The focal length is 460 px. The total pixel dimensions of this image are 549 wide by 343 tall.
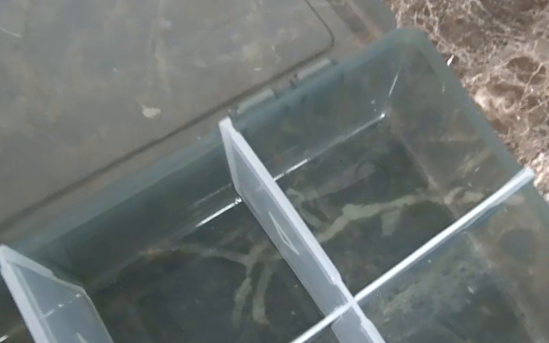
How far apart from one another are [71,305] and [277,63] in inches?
5.00

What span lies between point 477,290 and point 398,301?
3.4 centimetres

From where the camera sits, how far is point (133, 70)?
0.22m

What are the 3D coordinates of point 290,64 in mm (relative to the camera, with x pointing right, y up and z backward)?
(9, 44, -221)

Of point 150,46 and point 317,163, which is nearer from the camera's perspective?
point 317,163

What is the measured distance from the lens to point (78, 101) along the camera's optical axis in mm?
216

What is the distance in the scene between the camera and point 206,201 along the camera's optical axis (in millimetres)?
195

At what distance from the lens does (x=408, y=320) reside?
0.17 m

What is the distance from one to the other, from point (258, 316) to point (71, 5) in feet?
0.51

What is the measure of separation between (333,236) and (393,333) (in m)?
0.04

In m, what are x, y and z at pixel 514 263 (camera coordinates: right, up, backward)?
(0.096, -0.034, -0.169)

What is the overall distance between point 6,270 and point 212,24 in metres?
0.14

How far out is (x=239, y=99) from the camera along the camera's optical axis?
21.5cm

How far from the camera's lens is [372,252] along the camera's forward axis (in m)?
0.18

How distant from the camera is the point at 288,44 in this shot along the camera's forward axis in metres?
0.23

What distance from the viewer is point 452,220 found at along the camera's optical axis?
0.616ft

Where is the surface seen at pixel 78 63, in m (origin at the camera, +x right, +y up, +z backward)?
(-0.081, 0.041, -0.223)

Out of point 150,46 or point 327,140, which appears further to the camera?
point 150,46

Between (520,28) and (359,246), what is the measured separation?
0.14 meters

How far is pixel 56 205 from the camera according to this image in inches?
7.80

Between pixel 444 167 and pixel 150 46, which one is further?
pixel 150 46
